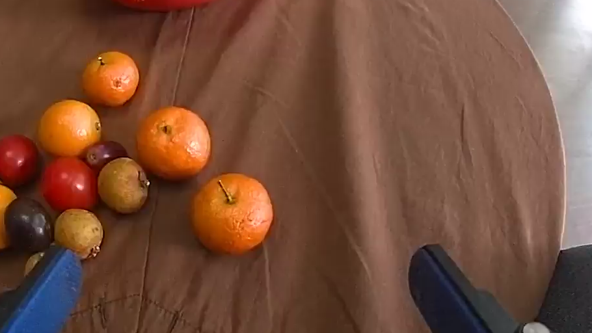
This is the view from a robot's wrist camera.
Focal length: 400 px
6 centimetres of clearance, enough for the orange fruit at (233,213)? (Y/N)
Y
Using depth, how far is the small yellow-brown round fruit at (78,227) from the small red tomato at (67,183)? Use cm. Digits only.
2.6
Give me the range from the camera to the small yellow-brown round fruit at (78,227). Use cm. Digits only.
18.0
